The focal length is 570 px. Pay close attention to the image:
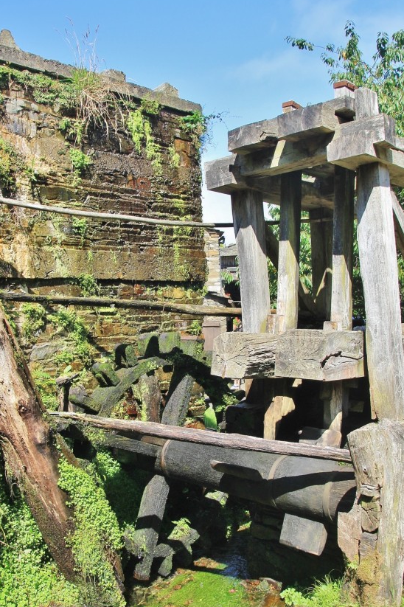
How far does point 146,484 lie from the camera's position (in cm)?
560

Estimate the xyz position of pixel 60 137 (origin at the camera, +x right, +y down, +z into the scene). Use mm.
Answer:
(-1642, -1916, 6597)

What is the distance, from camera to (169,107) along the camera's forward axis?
765 centimetres

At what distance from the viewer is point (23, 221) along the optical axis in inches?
247

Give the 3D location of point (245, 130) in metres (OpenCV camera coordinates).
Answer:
(0.33, -1.33, 4.43)

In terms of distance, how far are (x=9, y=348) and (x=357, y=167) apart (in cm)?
288

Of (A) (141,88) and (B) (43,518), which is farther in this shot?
(A) (141,88)

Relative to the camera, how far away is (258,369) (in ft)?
14.8

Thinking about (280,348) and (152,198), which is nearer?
(280,348)

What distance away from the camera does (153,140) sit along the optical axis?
24.5ft

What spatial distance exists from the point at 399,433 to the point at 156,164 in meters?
5.12

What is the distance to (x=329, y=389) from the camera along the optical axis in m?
4.48

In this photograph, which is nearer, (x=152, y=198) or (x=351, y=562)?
(x=351, y=562)

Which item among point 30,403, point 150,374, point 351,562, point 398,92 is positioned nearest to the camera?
point 351,562

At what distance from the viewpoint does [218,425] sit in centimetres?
593

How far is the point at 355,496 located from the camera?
3609mm

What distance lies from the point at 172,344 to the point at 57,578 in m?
2.48

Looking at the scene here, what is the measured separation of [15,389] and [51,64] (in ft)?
13.4

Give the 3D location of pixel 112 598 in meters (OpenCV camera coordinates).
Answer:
(-0.72, 2.38, 4.49)

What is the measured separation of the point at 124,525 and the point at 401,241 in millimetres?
3520

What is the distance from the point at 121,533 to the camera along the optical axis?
502 cm

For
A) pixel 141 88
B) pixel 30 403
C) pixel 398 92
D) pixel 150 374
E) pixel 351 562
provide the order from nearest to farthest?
pixel 351 562 < pixel 30 403 < pixel 150 374 < pixel 141 88 < pixel 398 92

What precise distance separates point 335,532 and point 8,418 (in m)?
2.55
